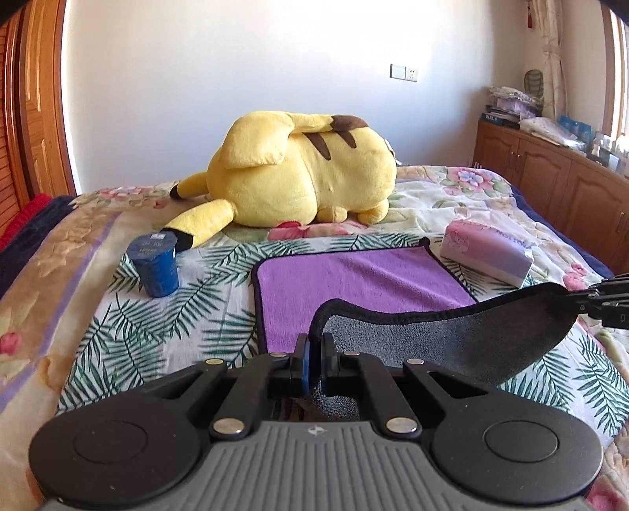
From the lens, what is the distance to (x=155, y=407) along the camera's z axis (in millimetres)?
62

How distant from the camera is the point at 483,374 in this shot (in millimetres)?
175

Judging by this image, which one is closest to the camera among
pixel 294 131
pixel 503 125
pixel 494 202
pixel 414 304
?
pixel 414 304

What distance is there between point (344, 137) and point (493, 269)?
0.36m

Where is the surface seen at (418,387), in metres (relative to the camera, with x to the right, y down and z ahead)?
(0.030, 0.034, 0.078)

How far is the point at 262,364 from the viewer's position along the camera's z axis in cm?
9.4

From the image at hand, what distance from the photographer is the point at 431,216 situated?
625mm

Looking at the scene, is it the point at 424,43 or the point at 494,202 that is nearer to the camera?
the point at 494,202

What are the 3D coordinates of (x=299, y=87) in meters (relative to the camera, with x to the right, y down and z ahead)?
(-0.090, -0.926, 1.256)

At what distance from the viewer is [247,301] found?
34.0 centimetres

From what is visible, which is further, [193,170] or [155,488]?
[193,170]

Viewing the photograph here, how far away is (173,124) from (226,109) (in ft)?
0.94

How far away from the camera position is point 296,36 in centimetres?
109.4

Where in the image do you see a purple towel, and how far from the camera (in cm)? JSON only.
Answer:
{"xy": [362, 279], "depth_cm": 37.7}

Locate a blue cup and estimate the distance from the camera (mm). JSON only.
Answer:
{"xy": [155, 265], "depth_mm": 306}

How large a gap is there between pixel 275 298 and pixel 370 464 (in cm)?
29.7

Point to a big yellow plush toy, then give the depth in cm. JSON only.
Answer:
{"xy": [299, 177], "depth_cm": 50.8}

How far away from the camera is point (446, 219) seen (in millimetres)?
621

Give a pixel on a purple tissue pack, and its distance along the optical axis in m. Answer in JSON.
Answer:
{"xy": [488, 252], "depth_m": 0.393}

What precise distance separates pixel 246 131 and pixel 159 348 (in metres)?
0.37

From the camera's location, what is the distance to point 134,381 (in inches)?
8.95
